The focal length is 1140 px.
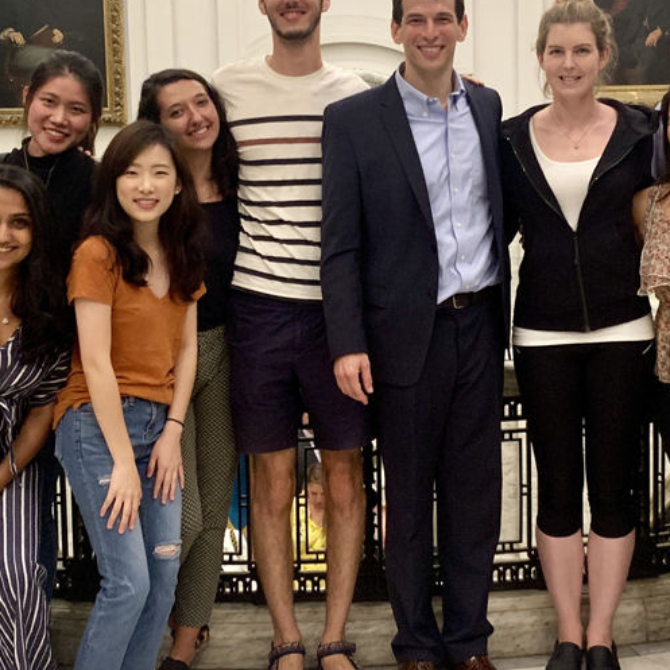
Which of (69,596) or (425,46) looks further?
(69,596)

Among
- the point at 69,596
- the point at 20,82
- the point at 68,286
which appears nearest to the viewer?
the point at 68,286

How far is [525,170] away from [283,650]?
5.74 ft

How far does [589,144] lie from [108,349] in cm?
158

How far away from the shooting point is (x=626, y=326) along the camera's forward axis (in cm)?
348

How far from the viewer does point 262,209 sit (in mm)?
3609

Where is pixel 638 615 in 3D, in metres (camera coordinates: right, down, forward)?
(1.09, 1.00, 4.05)

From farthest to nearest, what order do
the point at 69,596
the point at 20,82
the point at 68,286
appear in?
the point at 20,82
the point at 69,596
the point at 68,286

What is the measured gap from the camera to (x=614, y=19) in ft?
31.0

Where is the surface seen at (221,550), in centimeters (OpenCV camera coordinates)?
(-37, 71, 386)

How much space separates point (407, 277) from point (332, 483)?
2.43 feet

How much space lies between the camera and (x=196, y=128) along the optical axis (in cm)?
352

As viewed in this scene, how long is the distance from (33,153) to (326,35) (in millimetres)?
6473

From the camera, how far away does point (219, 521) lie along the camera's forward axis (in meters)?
3.78

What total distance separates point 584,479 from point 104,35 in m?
7.26

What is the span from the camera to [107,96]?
9566 mm

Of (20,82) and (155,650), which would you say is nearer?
(155,650)

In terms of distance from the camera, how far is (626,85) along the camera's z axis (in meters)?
9.59

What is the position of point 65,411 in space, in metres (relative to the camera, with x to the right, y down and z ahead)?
(-0.78, 0.22, 3.40)

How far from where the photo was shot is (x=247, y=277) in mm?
3624

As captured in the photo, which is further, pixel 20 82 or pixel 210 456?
pixel 20 82

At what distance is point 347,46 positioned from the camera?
32.2ft

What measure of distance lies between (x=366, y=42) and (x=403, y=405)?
266 inches
